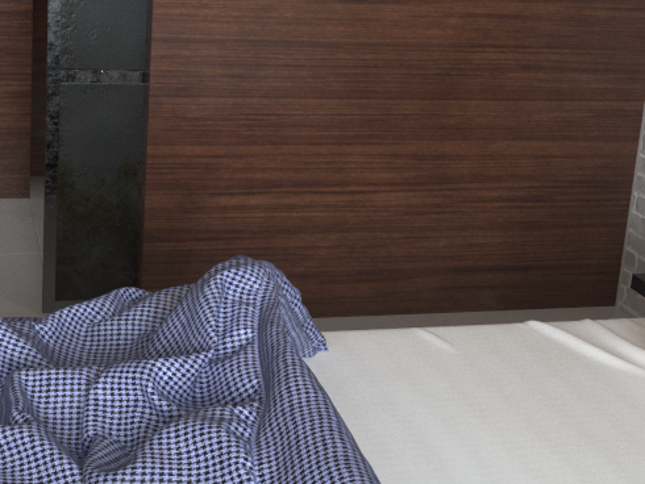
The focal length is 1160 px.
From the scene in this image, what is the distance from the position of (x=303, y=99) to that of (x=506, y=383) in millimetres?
1344

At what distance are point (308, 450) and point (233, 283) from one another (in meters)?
0.42

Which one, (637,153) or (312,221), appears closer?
(312,221)

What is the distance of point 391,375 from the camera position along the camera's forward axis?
210cm

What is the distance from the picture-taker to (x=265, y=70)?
3168mm

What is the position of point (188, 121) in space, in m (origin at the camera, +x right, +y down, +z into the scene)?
(-0.37, -0.33, 3.15)

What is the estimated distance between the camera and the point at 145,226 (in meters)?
3.22

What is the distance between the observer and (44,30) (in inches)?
175

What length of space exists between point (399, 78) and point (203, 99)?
0.57 metres

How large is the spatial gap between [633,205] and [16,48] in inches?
87.0

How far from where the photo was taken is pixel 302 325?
2135mm

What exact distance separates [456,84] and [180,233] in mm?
897

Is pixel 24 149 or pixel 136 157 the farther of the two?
pixel 24 149

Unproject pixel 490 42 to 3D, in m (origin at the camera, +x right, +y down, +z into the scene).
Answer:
(0.48, -0.57, 3.34)

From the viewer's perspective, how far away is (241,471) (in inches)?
58.1

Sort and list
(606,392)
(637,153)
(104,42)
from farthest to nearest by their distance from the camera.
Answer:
(637,153) → (104,42) → (606,392)

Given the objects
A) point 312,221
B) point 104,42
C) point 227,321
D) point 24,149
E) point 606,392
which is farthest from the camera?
point 24,149

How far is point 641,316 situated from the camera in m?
3.63

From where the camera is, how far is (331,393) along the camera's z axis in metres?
2.01

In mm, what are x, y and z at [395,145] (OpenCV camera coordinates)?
(210, -280, 3359)

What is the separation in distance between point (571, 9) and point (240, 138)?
104cm

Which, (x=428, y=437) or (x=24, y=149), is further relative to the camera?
(x=24, y=149)

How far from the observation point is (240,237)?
10.9ft
